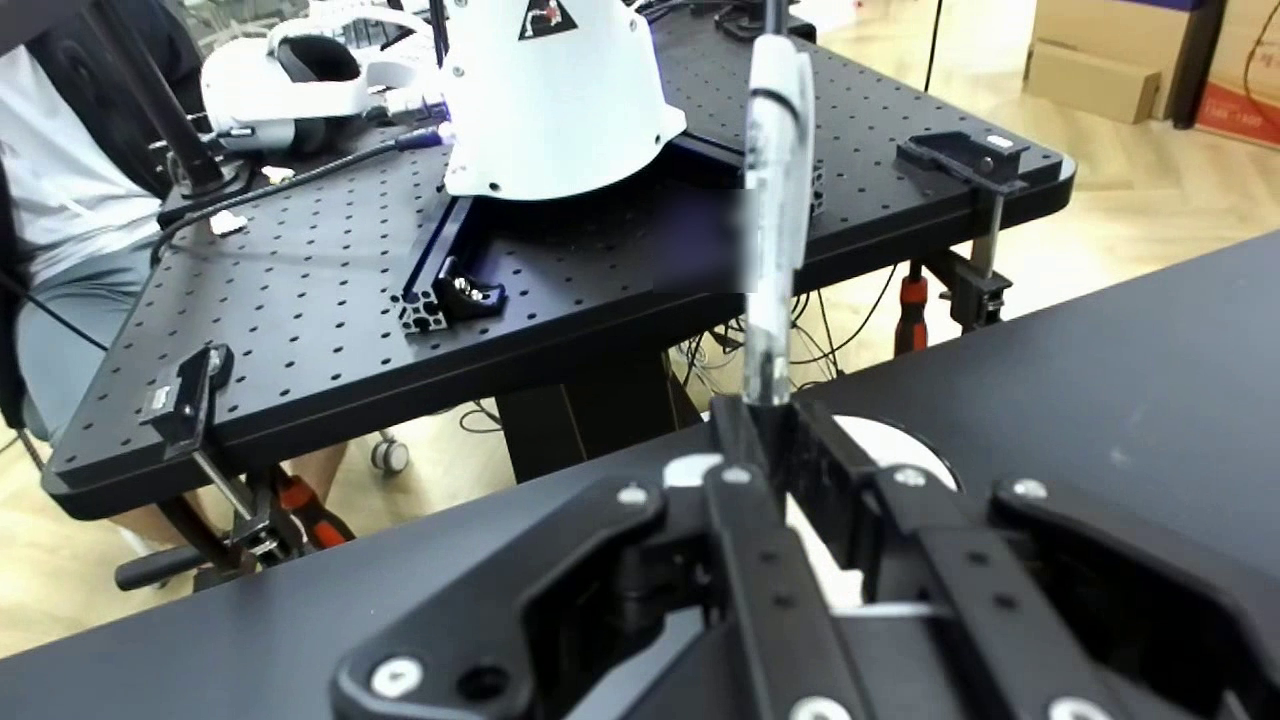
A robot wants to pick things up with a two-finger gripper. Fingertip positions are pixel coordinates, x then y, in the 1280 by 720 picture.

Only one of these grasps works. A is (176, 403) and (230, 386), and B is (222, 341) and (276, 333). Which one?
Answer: A

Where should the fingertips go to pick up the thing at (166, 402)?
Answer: [[144, 437], [233, 403]]

